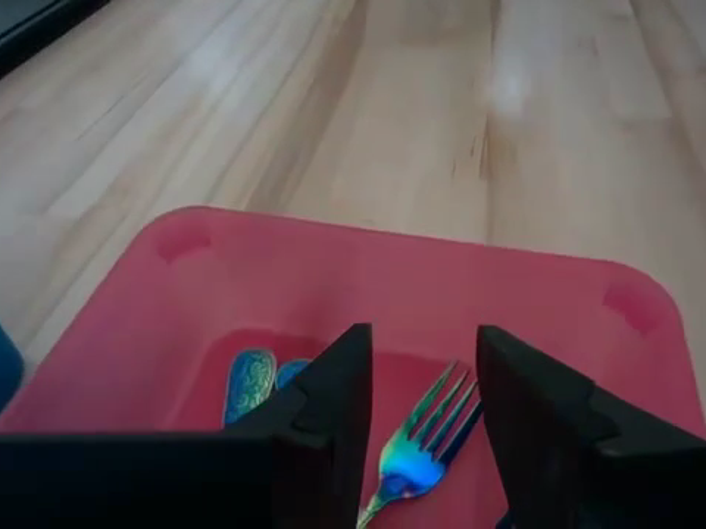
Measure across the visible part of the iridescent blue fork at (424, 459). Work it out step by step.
Actual span ≈ 2.4 cm
Endpoints: (392, 435), (443, 474)
Apparent span = √((443 - 392)² + (474 - 435)²) = 64 px
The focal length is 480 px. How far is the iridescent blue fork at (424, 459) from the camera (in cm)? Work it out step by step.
Depth = focal length · actual span / apparent span = 480 · 2.4 / 64 = 18.0 cm
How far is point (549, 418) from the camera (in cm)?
7.1
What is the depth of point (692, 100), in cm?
36.2
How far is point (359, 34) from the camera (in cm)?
43.1
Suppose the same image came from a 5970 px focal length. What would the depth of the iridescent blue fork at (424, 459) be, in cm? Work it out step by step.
Depth = focal length · actual span / apparent span = 5970 · 2.4 / 64 = 223.9 cm
